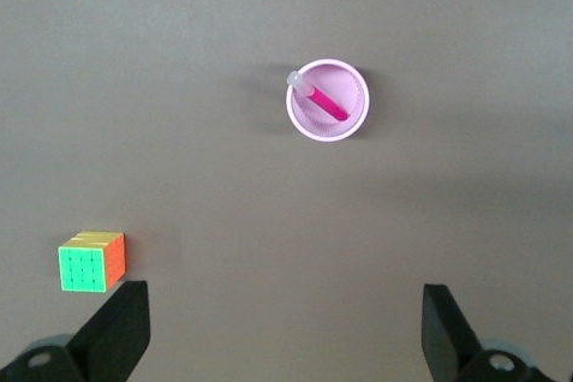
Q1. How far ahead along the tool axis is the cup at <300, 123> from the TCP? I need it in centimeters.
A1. 36.8 cm in the pointing direction.

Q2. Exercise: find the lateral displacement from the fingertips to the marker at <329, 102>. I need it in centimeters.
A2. My estimate is 2.8 cm to the right.

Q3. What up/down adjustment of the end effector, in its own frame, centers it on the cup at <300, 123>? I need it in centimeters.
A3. Move 4.5 cm up.

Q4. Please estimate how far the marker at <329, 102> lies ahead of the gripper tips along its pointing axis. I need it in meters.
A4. It's 0.394 m.

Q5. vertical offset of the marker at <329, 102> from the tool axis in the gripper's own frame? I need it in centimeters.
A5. Go 6.7 cm up.

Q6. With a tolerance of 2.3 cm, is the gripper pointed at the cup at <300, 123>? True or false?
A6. false

